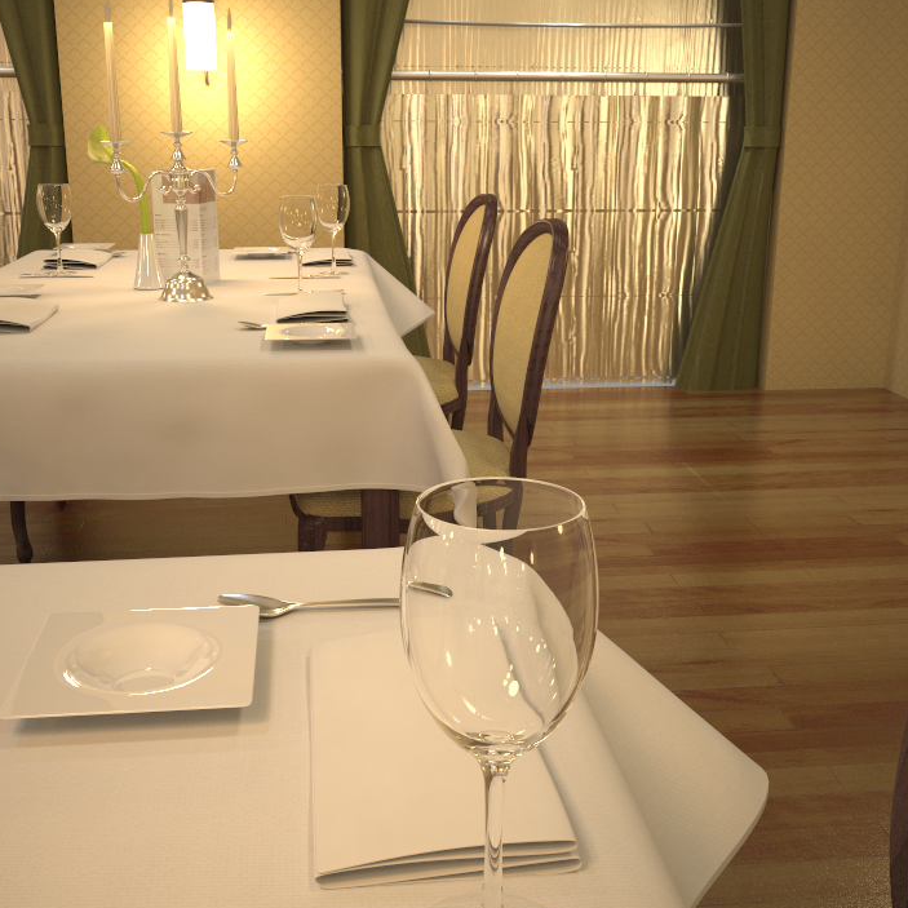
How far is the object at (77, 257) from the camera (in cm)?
320.2
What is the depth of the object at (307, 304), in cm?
237.6
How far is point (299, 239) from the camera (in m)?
2.48
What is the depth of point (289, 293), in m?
2.65
